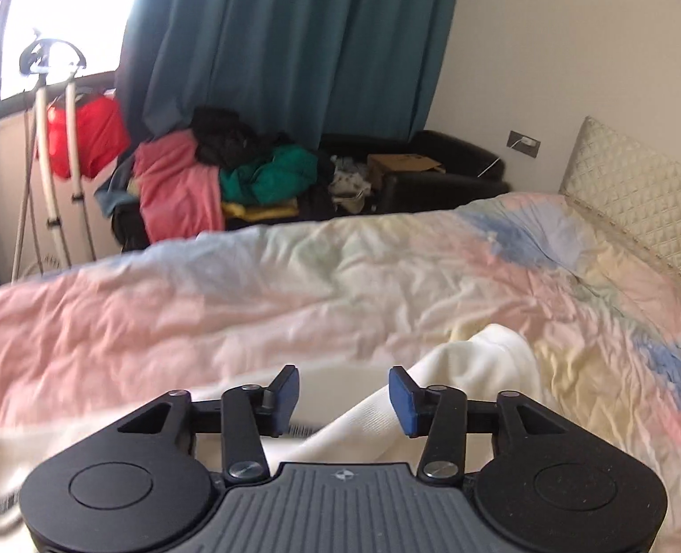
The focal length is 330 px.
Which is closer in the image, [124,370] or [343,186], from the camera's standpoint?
[124,370]

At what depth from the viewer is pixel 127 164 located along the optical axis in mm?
958

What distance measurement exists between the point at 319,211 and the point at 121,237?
0.66m

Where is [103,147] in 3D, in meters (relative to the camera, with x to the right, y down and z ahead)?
(-0.750, -0.422, 0.797)

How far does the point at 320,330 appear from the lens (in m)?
0.35

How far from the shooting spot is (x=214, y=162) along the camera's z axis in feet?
3.30

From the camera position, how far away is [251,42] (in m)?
1.08

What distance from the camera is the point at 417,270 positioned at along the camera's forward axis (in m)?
0.45

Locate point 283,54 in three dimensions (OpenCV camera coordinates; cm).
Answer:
(-24.1, -94.7, 116.5)

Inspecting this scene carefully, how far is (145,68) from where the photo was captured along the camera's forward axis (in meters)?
0.93

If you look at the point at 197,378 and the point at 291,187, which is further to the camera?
the point at 291,187

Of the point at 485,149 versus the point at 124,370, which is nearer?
the point at 124,370

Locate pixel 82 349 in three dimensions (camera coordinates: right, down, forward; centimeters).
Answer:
(-25.8, 6.8, 25.3)

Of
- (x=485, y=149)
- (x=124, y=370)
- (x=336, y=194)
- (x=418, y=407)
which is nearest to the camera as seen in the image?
(x=418, y=407)

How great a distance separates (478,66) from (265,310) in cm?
163.0

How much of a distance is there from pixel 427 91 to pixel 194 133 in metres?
1.19

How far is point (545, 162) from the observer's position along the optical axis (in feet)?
3.96

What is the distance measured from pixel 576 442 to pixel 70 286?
46.0 cm

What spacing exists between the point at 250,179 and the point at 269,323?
0.77 m

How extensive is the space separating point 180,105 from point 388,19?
3.312 feet

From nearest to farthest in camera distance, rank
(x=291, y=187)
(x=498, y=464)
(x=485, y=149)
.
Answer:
(x=498, y=464)
(x=291, y=187)
(x=485, y=149)

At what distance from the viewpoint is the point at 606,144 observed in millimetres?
940

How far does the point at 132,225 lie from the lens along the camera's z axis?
0.90 m
